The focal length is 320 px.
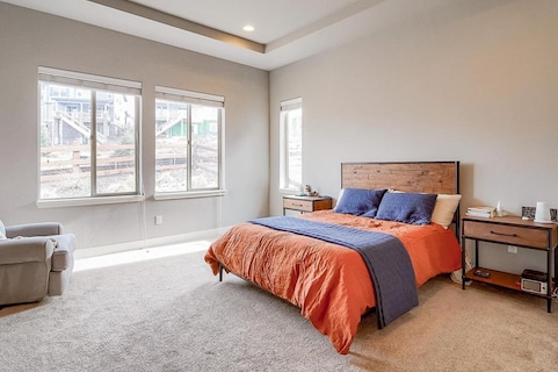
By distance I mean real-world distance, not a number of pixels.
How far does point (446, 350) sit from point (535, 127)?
220 cm

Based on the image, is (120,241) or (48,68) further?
(120,241)

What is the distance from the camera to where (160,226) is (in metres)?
4.60

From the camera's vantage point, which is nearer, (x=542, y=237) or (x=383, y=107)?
(x=542, y=237)

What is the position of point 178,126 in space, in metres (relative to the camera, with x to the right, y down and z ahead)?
(-1.53, -0.92, 4.78)

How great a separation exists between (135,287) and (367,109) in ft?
11.2

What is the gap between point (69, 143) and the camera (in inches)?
154

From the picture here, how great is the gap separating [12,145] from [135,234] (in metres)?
1.71

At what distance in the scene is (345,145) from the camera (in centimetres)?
454

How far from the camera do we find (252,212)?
5.65 m

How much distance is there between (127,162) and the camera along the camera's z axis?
4.35 m

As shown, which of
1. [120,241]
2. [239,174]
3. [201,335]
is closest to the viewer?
[201,335]

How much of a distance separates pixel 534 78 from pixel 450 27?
1010 mm

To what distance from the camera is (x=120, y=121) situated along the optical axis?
168 inches

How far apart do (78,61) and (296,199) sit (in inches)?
131

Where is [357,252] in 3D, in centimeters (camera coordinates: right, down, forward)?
(54, 45, 225)

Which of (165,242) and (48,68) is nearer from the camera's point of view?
(48,68)

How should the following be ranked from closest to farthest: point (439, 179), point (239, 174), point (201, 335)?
point (201, 335) < point (439, 179) < point (239, 174)

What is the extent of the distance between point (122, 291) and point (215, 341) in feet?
4.32

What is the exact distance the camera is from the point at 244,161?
5.45m

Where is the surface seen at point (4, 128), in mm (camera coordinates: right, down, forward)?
(-2948, -625, 3396)

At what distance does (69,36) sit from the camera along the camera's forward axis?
369 centimetres

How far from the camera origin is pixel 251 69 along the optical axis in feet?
17.7
